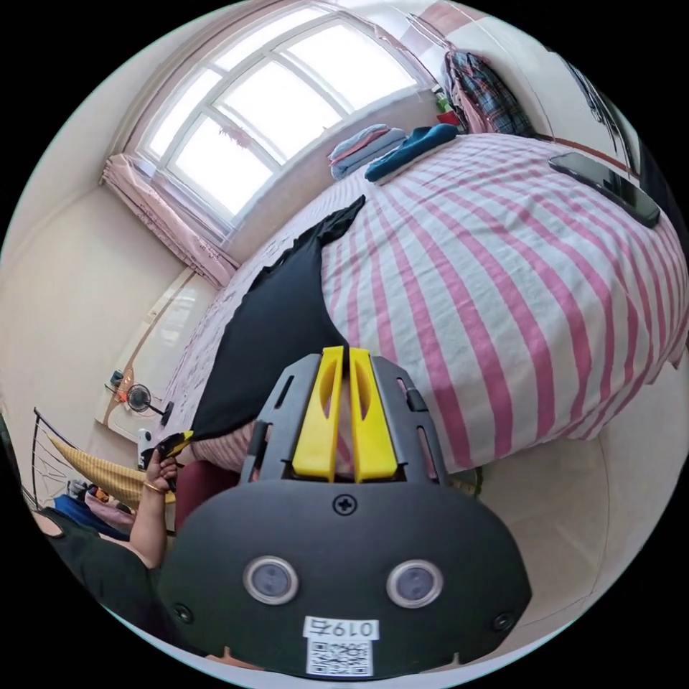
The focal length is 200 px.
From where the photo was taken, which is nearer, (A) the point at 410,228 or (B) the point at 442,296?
(B) the point at 442,296

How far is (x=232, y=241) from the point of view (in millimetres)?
2142

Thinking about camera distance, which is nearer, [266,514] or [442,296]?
[266,514]

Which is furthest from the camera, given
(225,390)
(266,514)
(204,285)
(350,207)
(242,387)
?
(204,285)

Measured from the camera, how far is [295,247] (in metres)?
0.752

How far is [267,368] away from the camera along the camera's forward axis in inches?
13.53

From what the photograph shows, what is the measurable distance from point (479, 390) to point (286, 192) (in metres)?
2.523

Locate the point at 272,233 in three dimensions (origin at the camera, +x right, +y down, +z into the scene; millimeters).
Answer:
(-918, -1418, 2131)

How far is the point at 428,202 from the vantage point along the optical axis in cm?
29.0

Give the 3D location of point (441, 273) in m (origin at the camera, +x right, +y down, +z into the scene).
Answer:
(0.101, -0.083, 0.196)

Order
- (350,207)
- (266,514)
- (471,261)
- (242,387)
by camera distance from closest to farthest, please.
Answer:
(266,514)
(471,261)
(242,387)
(350,207)

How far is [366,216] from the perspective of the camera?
461mm

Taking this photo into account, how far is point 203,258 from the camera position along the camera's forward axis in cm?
204.6

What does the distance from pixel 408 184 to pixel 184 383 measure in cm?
158.7

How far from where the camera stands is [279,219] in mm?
2007

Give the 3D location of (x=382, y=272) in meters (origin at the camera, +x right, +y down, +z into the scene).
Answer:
(0.051, -0.113, 0.281)

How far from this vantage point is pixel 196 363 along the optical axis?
1.079 metres

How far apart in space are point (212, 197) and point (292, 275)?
279.1cm

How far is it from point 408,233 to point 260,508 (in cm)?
35.2

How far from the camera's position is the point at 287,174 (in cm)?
161.3

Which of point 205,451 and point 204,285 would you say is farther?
point 204,285

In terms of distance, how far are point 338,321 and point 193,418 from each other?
0.672m

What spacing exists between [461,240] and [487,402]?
182 millimetres
